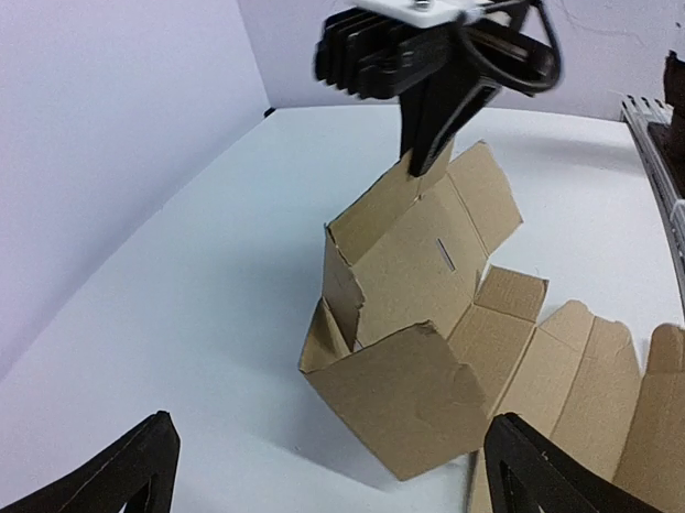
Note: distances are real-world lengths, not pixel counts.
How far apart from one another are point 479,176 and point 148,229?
18.61 inches

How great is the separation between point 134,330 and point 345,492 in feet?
0.95

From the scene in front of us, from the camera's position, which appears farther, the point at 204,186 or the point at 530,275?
the point at 204,186

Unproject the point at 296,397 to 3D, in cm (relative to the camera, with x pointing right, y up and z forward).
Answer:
(-3.5, -11.0, 27.7)

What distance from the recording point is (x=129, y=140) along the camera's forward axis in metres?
0.53

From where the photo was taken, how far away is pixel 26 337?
0.40 meters

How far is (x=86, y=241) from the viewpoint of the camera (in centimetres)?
48.5

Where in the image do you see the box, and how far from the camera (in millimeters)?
(415, 334), 150 millimeters

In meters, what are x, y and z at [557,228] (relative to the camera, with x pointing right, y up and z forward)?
(0.224, 0.028, 0.347)

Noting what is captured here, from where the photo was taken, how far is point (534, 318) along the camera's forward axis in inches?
10.93

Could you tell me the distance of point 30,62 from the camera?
1.116ft

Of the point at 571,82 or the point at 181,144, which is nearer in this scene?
the point at 571,82

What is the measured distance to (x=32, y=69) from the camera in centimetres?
34.7

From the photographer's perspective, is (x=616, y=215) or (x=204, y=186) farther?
(x=204, y=186)

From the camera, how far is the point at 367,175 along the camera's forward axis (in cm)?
49.7

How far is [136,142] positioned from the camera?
53.7cm

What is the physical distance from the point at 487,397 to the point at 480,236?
142 mm

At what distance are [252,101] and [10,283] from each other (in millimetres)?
610
